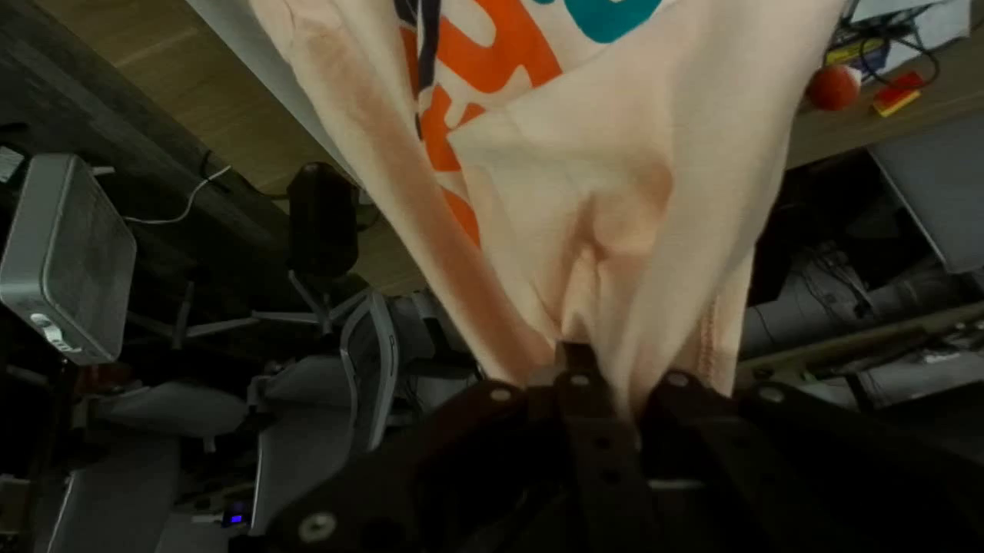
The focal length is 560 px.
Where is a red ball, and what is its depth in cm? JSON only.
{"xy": [835, 85], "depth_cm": 95.1}
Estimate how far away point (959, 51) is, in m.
0.988
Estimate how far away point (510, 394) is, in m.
0.119
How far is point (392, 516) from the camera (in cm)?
8.7
